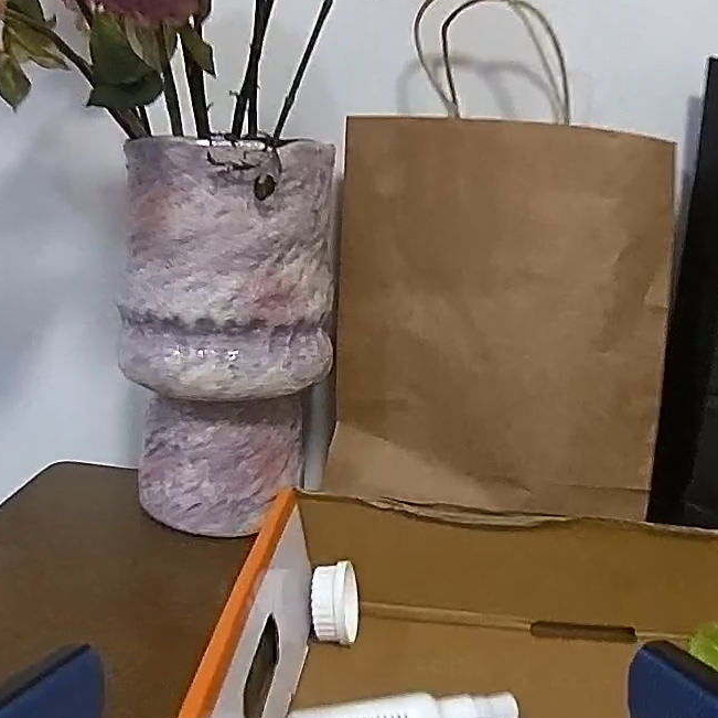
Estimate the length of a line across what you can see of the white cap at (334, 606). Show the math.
Physical size ≈ 3.9 cm
Endpoints: (334, 564), (334, 642)
Size in the image = 642 − 564 = 78 px
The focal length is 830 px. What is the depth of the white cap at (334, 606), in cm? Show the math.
Depth = focal length × physical size / size in the image = 830 × 3.9 / 78 = 41.5 cm
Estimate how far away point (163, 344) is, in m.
0.45
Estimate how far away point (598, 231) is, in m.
0.46
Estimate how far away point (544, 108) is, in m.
0.50
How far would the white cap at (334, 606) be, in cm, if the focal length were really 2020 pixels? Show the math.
Depth = focal length × physical size / size in the image = 2020 × 3.9 / 78 = 101.0 cm
